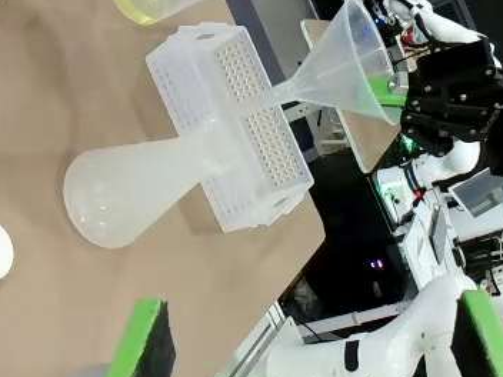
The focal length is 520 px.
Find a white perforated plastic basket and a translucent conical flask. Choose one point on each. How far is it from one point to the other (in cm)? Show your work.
White perforated plastic basket: at (207, 70), depth ≈ 68.1 cm
Translucent conical flask: at (119, 187), depth ≈ 46.8 cm
Gap in the image plane ≈ 15.4 cm
Depth gap = 68.1 - 46.8 = 21.3 cm
Total distance = √(gap in the image plane² + depth gap²) = √(15.4² + 21.3²) = 26.3 cm
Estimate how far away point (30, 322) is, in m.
0.39
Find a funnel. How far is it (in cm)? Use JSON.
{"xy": [347, 63], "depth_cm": 37.2}
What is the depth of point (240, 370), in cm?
84.1
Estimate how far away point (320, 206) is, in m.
2.04
